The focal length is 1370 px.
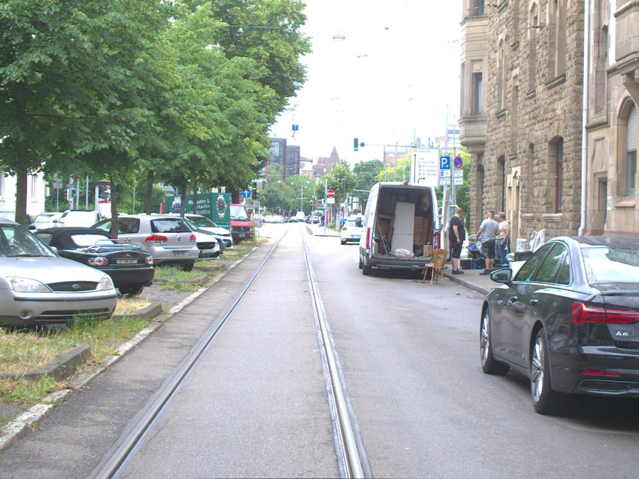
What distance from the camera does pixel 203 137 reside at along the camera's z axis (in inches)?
1472

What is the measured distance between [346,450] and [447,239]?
27396 mm

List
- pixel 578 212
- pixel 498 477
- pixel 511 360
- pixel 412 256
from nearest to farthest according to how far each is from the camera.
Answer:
pixel 498 477
pixel 511 360
pixel 578 212
pixel 412 256

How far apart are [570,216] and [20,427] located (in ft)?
86.3

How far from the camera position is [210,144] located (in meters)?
37.2

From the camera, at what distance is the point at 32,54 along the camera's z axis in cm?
1922

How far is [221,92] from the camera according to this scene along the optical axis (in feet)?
103

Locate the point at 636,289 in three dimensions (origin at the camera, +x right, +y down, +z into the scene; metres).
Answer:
(2.39, 0.38, 10.35)

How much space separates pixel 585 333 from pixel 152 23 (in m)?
13.2

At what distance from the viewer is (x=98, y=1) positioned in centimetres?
1965

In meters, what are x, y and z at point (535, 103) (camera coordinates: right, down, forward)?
(6.34, -3.96, 40.22)

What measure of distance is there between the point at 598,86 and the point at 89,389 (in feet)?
74.1

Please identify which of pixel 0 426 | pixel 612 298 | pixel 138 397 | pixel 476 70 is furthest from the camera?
pixel 476 70

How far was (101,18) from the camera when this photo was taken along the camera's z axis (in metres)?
20.2

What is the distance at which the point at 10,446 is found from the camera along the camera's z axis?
8608mm

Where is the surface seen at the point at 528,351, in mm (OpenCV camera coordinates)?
(1644, 878, 10828)

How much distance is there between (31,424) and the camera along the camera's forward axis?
937cm

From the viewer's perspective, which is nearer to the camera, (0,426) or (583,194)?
(0,426)

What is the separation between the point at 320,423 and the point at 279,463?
1541 mm

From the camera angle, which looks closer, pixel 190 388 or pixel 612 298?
pixel 612 298

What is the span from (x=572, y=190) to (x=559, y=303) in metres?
25.6

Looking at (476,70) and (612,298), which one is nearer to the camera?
(612,298)

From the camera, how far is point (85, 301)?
15.9 meters
